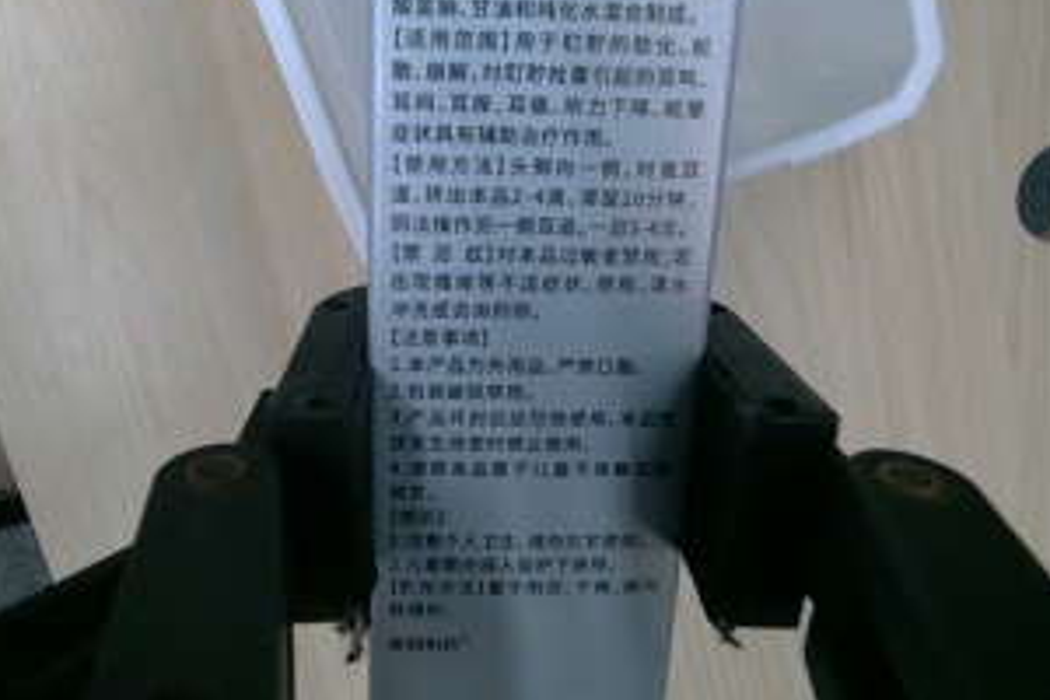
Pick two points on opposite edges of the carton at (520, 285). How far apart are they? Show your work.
Actual size ≈ 3.6 cm
Edge pixels: (367, 284), (707, 288)
Size in the image = √((707 - 367)² + (288 - 284)²) = 340 px
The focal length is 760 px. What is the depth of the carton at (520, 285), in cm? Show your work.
Depth = focal length · actual size / size in the image = 760 · 3.6 / 340 = 8.0 cm
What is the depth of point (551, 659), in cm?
9.0
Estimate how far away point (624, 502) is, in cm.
8.6
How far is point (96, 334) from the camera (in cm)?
33.3
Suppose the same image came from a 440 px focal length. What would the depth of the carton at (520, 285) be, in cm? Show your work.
Depth = focal length · actual size / size in the image = 440 · 3.6 / 340 = 4.7 cm
